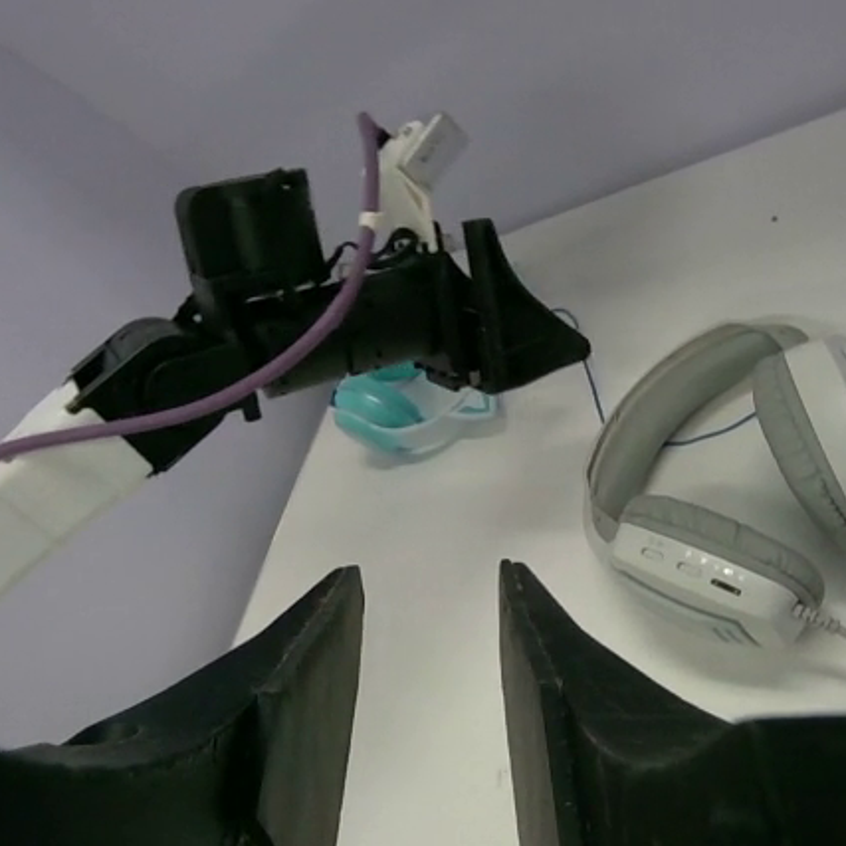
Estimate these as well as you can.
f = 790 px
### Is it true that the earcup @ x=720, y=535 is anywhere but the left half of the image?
yes

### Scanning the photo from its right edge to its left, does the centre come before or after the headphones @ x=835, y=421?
after

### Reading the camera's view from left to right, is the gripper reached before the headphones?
yes

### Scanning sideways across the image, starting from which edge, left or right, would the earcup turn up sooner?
right

